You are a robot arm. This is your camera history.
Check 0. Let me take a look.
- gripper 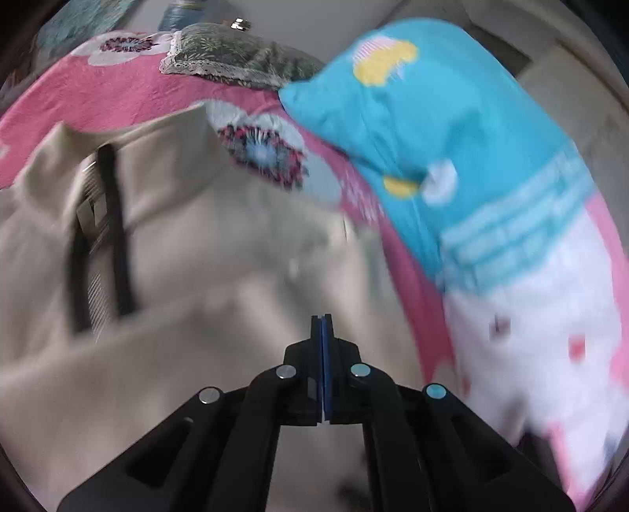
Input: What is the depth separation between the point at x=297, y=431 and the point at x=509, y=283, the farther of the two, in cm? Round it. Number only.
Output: 6
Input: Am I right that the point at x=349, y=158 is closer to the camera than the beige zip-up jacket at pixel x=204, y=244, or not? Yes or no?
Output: No
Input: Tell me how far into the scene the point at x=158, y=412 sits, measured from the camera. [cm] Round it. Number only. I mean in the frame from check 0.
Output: 8
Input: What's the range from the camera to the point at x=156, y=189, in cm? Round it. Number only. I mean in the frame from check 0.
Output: 12
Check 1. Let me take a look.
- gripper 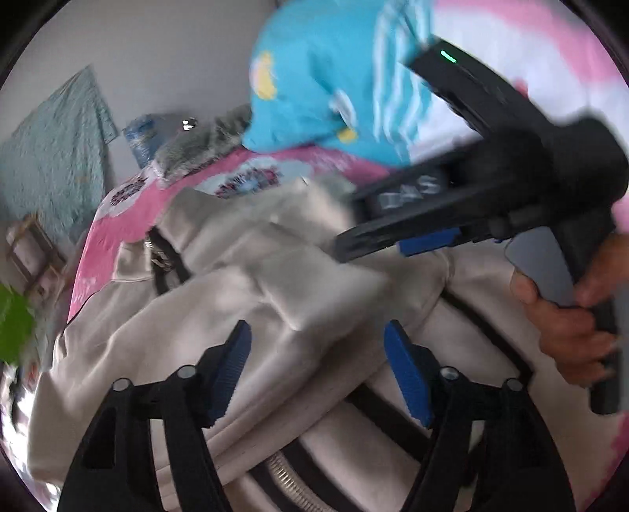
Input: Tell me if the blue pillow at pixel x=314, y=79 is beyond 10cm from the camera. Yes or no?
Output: Yes
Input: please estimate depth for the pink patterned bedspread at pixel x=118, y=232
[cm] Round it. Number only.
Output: 35
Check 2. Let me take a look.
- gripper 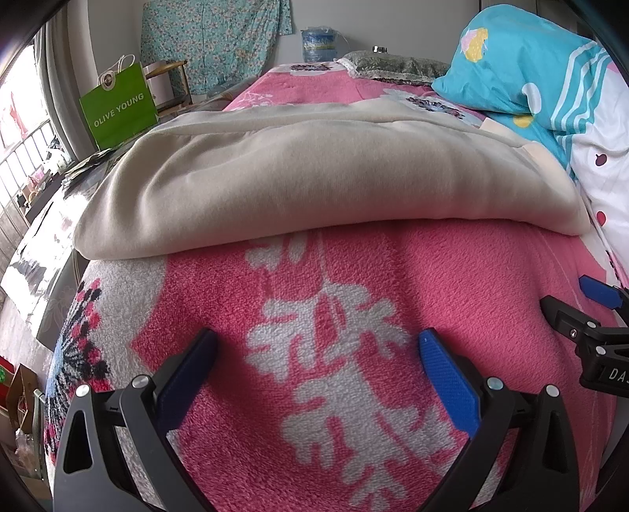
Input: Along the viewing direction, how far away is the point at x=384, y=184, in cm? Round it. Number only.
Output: 11
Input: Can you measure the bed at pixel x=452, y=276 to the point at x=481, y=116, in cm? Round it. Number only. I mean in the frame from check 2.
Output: 59
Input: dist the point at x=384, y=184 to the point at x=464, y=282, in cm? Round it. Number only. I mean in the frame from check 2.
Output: 7
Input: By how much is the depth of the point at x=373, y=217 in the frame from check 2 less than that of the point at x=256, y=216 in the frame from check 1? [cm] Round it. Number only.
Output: 13
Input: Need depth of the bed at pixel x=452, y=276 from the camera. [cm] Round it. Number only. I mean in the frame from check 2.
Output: 12
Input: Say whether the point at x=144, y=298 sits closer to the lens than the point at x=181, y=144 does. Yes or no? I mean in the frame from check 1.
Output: Yes
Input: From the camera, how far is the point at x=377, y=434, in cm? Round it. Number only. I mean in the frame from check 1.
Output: 11
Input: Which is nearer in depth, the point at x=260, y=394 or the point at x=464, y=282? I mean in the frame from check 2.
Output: point at x=260, y=394
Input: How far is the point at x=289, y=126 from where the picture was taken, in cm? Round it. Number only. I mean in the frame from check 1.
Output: 39
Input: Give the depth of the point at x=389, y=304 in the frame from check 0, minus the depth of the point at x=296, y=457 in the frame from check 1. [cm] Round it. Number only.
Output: 9
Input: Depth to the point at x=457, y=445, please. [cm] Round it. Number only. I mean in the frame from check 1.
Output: 4
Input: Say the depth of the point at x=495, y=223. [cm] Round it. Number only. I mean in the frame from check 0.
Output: 19
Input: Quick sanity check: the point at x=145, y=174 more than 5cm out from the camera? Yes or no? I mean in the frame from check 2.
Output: Yes
